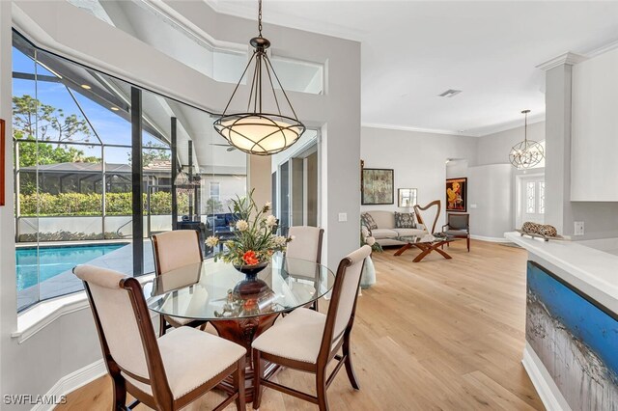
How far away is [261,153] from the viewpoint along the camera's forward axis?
2.13m

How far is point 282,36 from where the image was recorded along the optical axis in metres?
3.32

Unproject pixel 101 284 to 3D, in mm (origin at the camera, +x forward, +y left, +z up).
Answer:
(1108, 835, -317)

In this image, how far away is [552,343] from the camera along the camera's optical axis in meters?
1.70

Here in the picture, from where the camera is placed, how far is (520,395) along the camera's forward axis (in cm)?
186

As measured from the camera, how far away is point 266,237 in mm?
2006

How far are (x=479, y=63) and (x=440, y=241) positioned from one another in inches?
136

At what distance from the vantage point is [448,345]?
249 centimetres

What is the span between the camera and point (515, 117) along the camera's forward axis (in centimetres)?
695

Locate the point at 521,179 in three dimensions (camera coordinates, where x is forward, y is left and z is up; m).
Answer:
(7.76, -6.01, 0.72)

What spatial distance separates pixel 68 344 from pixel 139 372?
3.86 ft

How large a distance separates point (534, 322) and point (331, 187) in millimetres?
2313

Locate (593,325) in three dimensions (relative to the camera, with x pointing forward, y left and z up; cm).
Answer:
(126, -130, -55)

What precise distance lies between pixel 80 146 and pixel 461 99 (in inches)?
250

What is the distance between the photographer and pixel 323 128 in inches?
142

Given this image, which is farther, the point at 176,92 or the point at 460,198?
the point at 460,198

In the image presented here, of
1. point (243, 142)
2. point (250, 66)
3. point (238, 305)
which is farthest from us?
point (250, 66)

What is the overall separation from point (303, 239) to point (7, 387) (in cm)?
224

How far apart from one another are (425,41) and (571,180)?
2387 millimetres

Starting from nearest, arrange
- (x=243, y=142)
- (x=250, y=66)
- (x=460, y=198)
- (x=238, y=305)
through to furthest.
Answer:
(x=238, y=305) < (x=243, y=142) < (x=250, y=66) < (x=460, y=198)

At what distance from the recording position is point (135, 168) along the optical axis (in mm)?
2703

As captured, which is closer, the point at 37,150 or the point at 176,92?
the point at 37,150

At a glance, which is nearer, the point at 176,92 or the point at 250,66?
the point at 176,92
